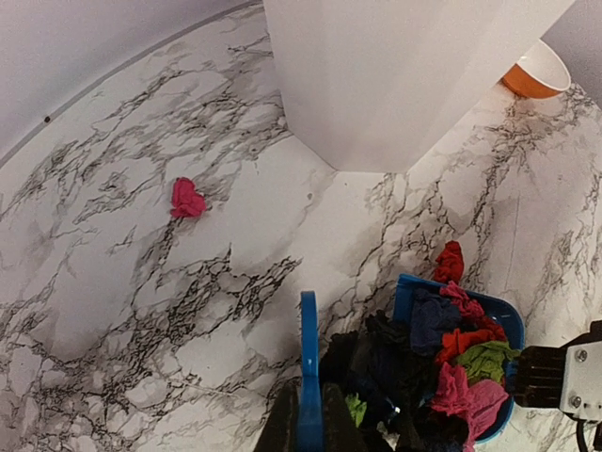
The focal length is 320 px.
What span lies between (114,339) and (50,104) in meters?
0.320

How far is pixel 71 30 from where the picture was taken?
0.245 meters

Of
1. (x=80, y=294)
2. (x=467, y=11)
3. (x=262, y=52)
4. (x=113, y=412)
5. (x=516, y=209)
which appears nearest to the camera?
(x=467, y=11)

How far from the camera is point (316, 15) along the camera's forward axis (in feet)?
0.430

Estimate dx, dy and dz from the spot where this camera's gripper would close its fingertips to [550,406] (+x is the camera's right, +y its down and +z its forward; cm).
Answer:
(12.7, 3.8, 2.2)

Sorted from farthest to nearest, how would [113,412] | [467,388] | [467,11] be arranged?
[113,412] > [467,388] > [467,11]

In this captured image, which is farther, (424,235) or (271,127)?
(271,127)

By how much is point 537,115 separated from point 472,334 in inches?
12.90

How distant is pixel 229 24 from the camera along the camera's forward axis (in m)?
0.342

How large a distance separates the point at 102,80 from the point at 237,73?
0.178 m

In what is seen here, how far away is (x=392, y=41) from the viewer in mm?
126

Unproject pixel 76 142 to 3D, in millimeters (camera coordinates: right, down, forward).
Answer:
(-254, -99, 278)

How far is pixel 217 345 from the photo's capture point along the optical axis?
0.226 meters

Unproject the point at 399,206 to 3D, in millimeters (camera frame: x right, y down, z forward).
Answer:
(81, -22, 269)

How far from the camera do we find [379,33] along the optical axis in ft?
0.406

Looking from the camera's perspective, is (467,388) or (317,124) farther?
(317,124)

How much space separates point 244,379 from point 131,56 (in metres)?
0.396

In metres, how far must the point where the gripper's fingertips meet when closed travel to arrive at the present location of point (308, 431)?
0.023

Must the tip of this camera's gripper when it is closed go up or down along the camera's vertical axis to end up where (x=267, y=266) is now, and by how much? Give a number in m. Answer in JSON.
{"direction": "up", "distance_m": 0.027}

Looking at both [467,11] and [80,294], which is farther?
[80,294]

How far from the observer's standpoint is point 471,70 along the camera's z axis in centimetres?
13.6

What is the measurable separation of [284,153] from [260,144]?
0.025m

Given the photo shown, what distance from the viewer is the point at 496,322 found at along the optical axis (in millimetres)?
221

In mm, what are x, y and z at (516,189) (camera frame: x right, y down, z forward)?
(222, -45, 284)

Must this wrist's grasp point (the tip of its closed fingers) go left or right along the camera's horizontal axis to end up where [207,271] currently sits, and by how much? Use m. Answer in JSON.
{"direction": "left", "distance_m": 0.080}

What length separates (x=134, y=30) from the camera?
0.308 meters

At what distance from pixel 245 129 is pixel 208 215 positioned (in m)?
0.091
